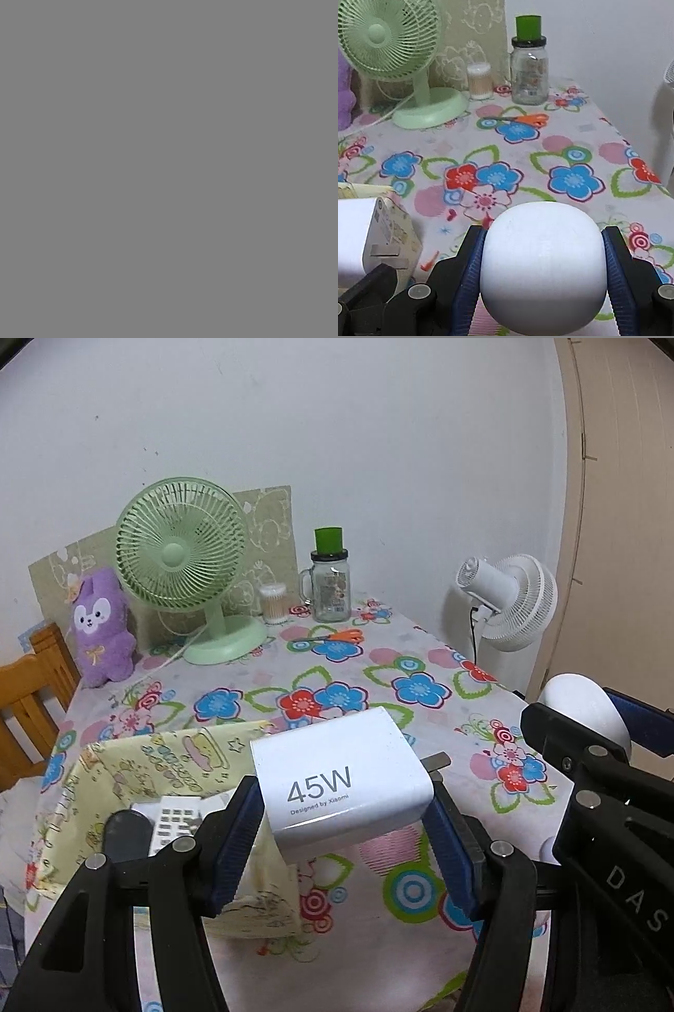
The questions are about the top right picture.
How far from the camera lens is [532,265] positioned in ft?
0.33

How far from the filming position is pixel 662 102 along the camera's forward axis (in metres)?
0.83

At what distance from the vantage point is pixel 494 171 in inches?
17.89

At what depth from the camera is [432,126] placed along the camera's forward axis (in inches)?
23.13

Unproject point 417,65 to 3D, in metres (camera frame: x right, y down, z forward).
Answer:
(-0.159, -0.179, 0.496)

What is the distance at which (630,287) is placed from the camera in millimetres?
76

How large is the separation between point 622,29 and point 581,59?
13.9 centimetres

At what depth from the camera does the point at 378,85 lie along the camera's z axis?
69.1cm

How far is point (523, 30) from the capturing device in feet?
1.80

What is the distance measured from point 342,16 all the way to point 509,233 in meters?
0.52

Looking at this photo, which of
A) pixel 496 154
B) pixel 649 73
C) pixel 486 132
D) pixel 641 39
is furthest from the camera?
pixel 649 73

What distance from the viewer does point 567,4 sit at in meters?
0.64

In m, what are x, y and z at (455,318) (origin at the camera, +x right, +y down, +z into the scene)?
(-0.015, 0.041, 0.074)

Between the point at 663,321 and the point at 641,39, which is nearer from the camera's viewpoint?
the point at 663,321

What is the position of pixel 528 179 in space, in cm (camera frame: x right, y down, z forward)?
(3.2, 1.6, 43.5)

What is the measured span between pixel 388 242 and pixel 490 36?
2.039 ft

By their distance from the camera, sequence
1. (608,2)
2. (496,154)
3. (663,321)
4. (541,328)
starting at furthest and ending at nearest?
(608,2), (496,154), (541,328), (663,321)

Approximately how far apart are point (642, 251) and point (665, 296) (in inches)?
10.75

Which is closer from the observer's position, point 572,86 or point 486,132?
point 486,132

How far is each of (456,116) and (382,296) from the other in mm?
523

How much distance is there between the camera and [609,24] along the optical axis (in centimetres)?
67.2

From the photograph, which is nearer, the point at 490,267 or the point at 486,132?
the point at 490,267

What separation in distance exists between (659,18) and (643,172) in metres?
0.52
